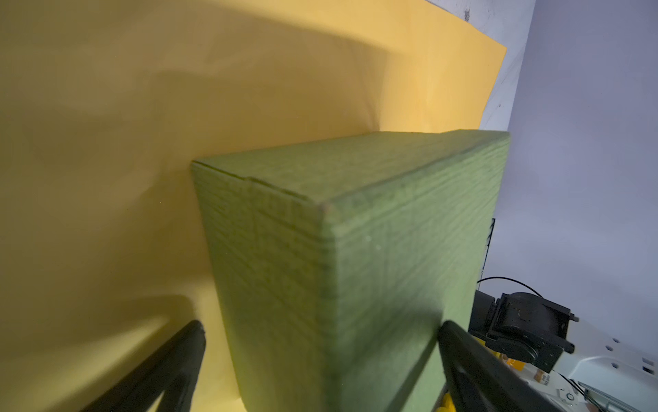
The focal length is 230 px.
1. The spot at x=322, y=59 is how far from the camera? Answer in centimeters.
12 centimeters
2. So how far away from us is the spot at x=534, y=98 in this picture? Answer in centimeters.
49 centimeters
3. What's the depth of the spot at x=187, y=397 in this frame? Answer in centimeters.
8 centimeters
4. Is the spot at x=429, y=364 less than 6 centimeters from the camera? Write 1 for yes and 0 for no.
0
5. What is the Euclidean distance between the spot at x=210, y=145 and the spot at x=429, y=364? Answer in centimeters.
12 centimeters
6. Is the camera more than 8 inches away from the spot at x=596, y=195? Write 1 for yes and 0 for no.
1
